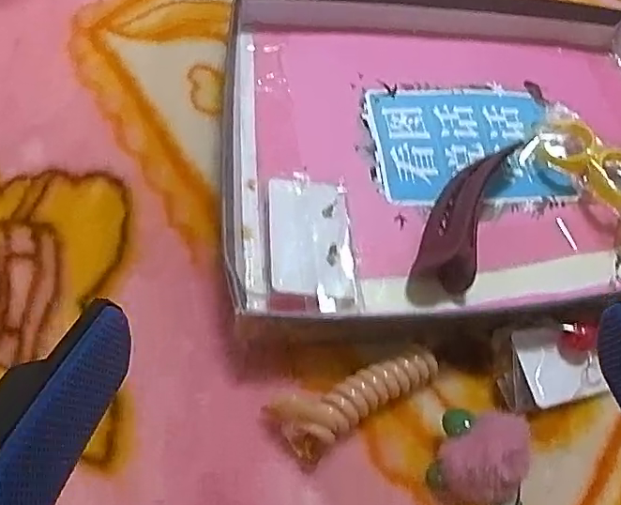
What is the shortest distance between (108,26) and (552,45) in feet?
1.070

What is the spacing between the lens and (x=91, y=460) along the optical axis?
8.45 inches

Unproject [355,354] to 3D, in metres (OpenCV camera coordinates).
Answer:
(0.020, 0.047, 0.261)

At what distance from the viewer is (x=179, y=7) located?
366 mm

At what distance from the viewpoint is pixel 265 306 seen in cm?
25.9

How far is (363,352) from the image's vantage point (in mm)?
262

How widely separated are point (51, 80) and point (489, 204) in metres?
0.270

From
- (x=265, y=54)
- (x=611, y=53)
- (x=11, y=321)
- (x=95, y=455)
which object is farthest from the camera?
(x=611, y=53)

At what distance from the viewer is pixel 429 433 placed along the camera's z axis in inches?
9.60

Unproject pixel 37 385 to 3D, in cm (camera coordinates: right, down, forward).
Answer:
(-4.6, 2.4, 8.8)

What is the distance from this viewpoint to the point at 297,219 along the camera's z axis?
281 millimetres

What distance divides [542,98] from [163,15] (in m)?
0.266

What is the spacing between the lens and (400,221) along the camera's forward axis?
0.298m

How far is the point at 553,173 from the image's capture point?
328 millimetres

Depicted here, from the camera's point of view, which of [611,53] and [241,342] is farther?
[611,53]

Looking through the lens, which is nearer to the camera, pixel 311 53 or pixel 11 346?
pixel 11 346

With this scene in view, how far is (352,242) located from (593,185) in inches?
5.72

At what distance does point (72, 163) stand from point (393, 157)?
178 mm

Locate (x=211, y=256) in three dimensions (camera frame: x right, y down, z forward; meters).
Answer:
(-0.049, 0.003, 0.283)

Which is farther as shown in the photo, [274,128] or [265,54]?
[265,54]

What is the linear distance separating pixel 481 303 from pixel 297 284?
0.302ft

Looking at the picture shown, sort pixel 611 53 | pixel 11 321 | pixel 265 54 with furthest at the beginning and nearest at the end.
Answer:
pixel 611 53 > pixel 265 54 > pixel 11 321

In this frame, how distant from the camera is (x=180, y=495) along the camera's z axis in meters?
0.216
